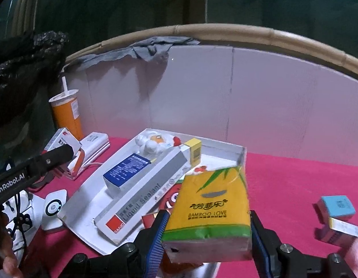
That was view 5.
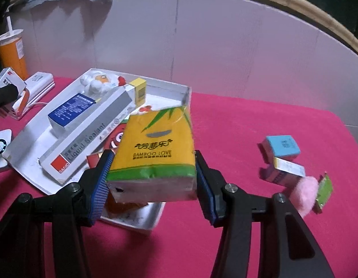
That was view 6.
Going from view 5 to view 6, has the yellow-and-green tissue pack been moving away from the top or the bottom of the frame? the bottom
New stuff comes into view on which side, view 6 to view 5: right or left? left
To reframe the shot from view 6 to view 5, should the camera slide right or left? left
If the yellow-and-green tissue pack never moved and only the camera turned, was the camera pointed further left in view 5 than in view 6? yes
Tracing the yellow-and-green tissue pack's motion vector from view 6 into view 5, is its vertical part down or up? down
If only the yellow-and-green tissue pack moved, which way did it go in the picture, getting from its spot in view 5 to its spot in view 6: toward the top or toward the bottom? toward the top
